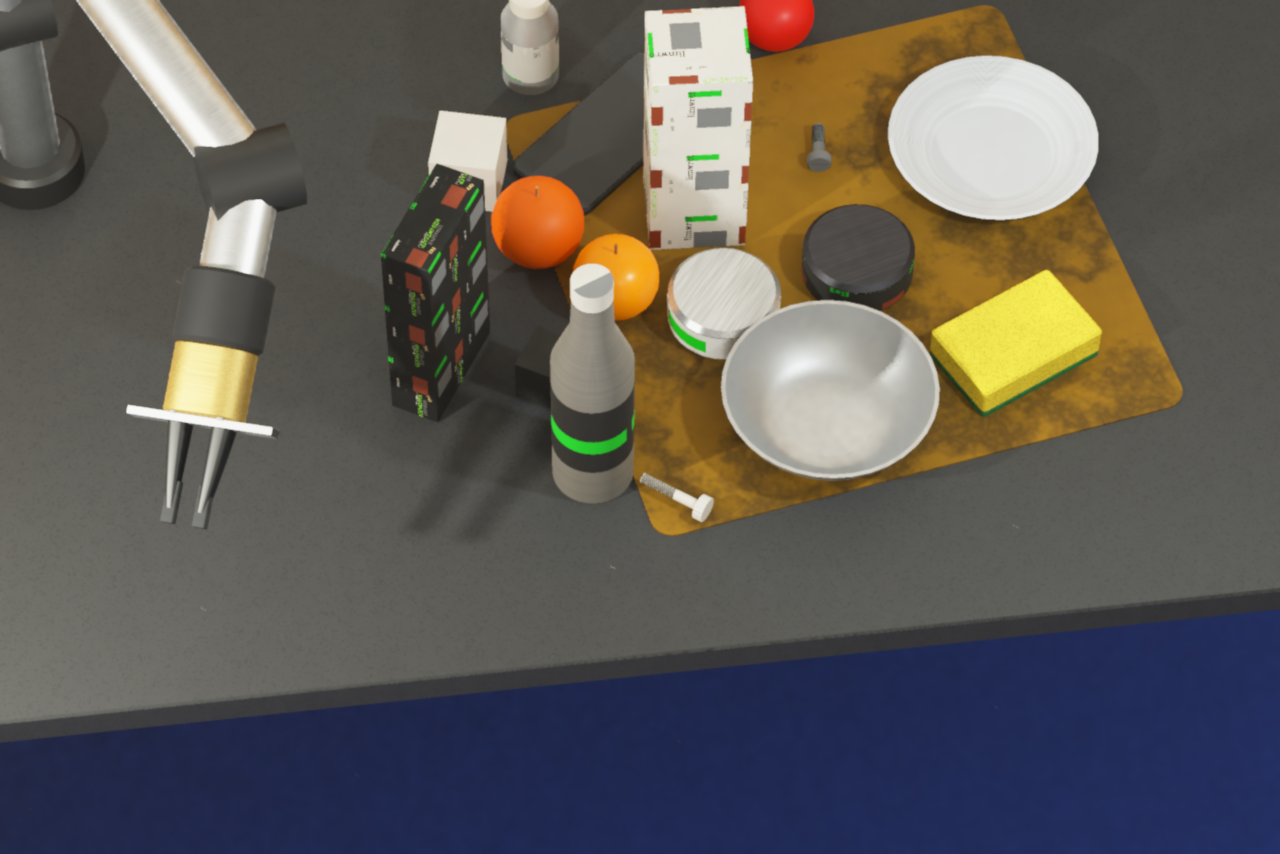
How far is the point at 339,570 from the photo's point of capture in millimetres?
2926

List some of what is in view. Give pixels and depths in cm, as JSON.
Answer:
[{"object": "can", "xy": [719, 299], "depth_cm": 302.3}, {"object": "bolt", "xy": [819, 153], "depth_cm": 312.5}]

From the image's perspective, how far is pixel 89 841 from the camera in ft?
11.65

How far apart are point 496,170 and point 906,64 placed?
1.164 ft

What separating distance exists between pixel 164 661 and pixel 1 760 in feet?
2.51

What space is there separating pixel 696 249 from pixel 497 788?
693 millimetres

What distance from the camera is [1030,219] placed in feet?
10.21

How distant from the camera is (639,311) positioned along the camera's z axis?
3.03m

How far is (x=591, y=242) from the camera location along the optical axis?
119.47 inches

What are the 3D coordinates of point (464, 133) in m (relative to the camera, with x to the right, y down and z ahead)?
(-0.135, -0.225, 3.094)

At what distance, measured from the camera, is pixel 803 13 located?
3.17m

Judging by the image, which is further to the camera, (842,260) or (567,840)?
(567,840)

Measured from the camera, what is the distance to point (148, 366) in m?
3.03

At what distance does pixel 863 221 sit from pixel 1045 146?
18.0cm

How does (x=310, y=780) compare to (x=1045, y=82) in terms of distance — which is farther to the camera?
(x=310, y=780)

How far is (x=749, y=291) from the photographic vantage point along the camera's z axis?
3.03 m

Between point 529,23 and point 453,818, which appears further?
point 453,818

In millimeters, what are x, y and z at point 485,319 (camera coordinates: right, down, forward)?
(-116, -81, 3024)
